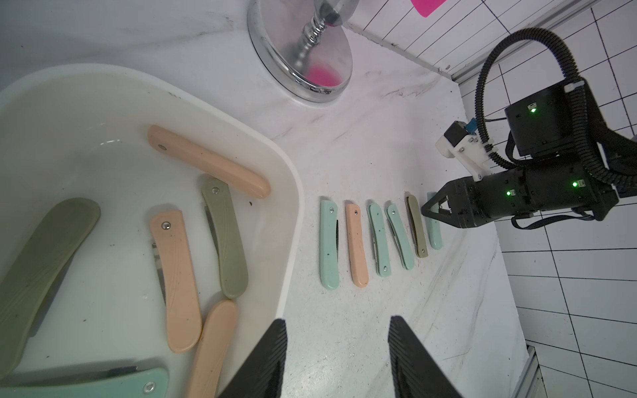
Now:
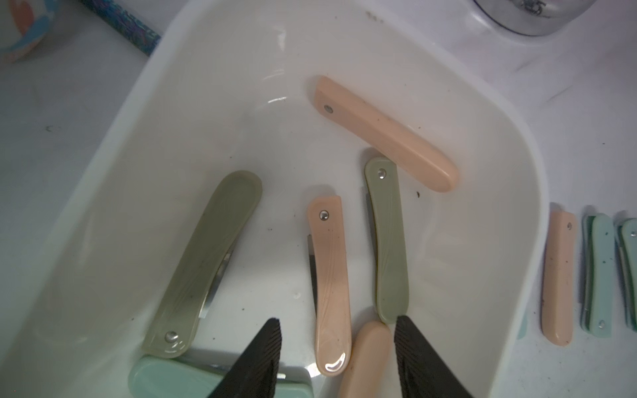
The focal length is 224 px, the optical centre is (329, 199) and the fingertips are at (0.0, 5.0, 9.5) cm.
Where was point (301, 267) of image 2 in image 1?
[149, 271]
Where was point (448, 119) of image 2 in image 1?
[246, 152]
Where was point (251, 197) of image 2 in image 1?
[87, 219]
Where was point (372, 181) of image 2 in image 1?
[208, 197]
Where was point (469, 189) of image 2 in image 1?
[276, 194]
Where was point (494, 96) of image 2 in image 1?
[261, 138]
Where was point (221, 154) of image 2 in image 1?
[52, 187]
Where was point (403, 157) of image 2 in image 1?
[227, 177]
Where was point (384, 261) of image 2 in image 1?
[223, 252]
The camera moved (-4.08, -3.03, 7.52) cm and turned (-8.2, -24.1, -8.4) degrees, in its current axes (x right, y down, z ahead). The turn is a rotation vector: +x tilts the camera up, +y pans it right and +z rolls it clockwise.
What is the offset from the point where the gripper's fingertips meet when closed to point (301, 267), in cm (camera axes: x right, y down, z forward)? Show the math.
Same point in image 1: (149, 271)
Lens distortion: small
With the camera's turn undone = (149, 271) rotated by (8.2, 24.1, 8.4) degrees = (268, 211)
Shift in y = 211 - 267 = -56 px
Pixels from centre = 211 - 199 = 12 px
Depth = (focal length × move down - pixels from centre × move ahead) / shift = (224 × (-3.03) - 12 × 7.52) / (-56) = (-678.72 - 90.24) / (-56) = -768.96 / (-56) = 13.7 cm
Right of the camera ≈ -1.7 cm
Down from the camera ≈ 3.9 cm
Offset = (right, down, depth) - fingertips = (-1.7, 3.9, 13.7) - (0.0, 5.0, 9.5) = (-1.7, -1.1, 4.2) cm
Would the fingertips close on that exact spot? no
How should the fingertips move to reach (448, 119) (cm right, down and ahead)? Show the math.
Same point in image 1: (246, 152)
Lens distortion: small
With the camera's turn undone = (246, 152) rotated by (8.2, 24.1, 8.4) degrees = (352, 116)
Shift in x = 352 - 448 = -96 px
Pixels from centre = 352 - 329 = 23 px
Depth = (focal length × move right - pixels from centre × move ahead) / shift = (224 × (-4.08) - 23 × 7.52) / (-96) = (-913.92 - 172.96) / (-96) = -1086.88 / (-96) = 11.3 cm
Right of the camera ≈ 5.9 cm
Down from the camera ≈ -3.8 cm
Offset = (right, down, depth) - fingertips = (5.9, -3.8, 11.3) - (0.0, 5.0, 9.5) = (5.9, -8.8, 1.8) cm
Would the fingertips close on that exact spot? no
